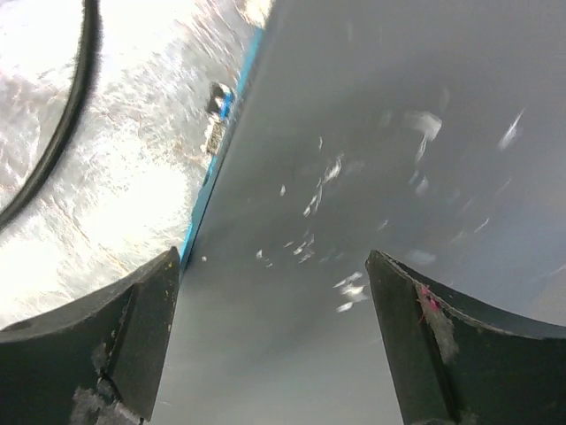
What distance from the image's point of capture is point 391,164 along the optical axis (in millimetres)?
144

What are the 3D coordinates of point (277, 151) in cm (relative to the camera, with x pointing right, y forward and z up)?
(-0.2, 13.8, 2.4)

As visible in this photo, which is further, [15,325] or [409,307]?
[409,307]

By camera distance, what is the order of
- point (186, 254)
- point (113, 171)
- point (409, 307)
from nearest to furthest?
1. point (409, 307)
2. point (186, 254)
3. point (113, 171)

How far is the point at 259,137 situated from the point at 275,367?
119 millimetres

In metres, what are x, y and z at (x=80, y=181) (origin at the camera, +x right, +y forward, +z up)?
(-0.105, 0.179, 0.017)

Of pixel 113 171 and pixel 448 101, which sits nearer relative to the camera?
pixel 448 101

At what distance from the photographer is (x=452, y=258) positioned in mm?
165

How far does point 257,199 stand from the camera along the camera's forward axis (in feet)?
0.475

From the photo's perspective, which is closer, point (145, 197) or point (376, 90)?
point (376, 90)

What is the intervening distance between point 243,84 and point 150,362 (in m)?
0.102

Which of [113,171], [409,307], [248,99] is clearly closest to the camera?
[409,307]

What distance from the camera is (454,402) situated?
8.1 centimetres

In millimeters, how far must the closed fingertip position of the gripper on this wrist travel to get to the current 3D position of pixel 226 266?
24

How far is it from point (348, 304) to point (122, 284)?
0.105m

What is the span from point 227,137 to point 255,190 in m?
0.024

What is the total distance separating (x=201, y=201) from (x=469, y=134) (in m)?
0.115

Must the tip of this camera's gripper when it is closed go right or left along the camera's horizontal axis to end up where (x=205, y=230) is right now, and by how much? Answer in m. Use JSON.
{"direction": "left", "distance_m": 0.030}

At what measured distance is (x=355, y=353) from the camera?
0.182 metres

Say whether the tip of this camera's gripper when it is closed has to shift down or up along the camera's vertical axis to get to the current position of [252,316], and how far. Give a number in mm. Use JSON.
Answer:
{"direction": "down", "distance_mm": 29}

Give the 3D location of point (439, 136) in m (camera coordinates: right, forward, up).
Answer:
(0.065, 0.142, 0.031)

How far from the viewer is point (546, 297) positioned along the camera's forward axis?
0.590ft

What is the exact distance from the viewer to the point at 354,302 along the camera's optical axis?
0.555 ft

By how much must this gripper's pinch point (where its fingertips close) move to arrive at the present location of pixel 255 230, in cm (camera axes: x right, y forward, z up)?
(-0.9, 0.1, 1.3)

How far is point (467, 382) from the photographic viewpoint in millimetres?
75

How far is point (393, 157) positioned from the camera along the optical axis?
0.470 ft
